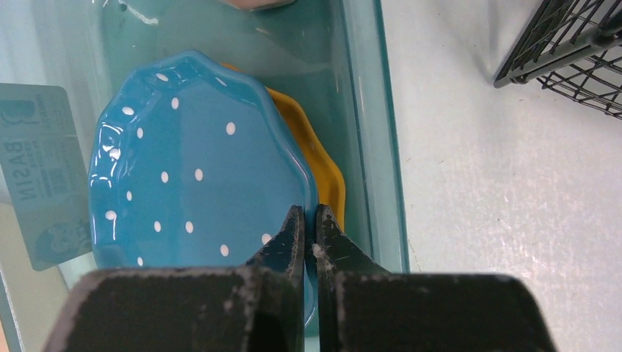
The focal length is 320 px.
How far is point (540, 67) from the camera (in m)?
0.11
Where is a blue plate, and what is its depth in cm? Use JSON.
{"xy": [199, 176], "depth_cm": 19.0}
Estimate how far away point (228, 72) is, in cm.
15.7
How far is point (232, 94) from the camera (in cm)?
16.5
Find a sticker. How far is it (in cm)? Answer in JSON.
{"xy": [42, 164], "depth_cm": 21.4}
